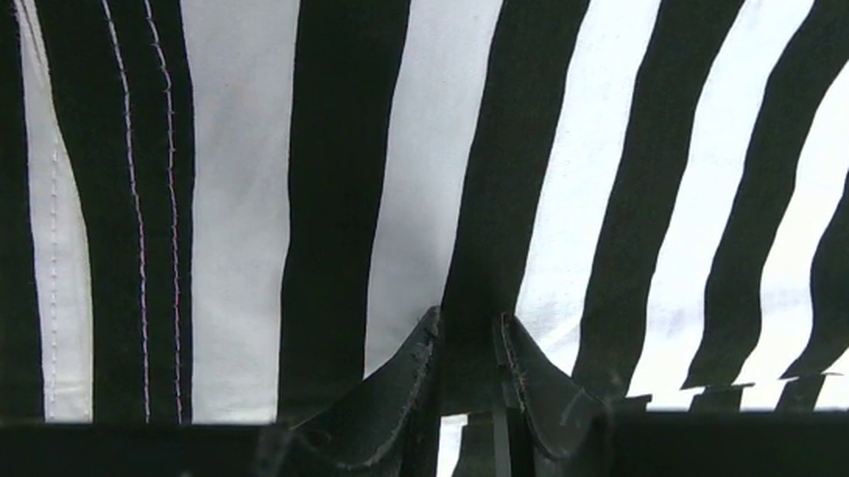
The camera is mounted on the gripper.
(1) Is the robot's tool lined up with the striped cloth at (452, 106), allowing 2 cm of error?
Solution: No.
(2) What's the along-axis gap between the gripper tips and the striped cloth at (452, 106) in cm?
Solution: About 2.3 cm.
